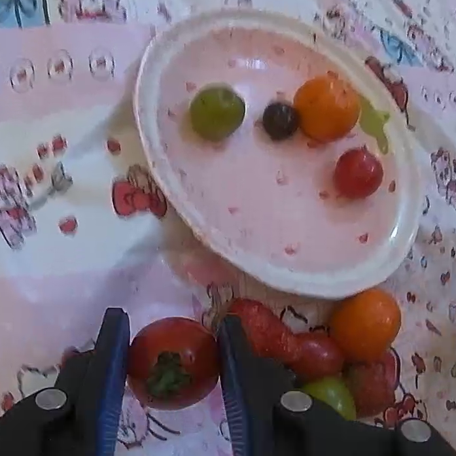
Input: depth of the green grape near (x=218, y=108)
Measure in inches.
Output: 8.4 in
Input: Give an estimate of the distance between the small red tomato near (x=359, y=169) and the green grape near (x=218, y=108). Measure in inches.
Output: 3.8 in
Input: Wider than 0.5 in? I mean the green grape near (x=218, y=108). Reply YES or NO.
Output: YES
Input: How far does the small red tomato near (x=359, y=169) lie from the point of view of this shot (inches)?
Output: 9.0 in
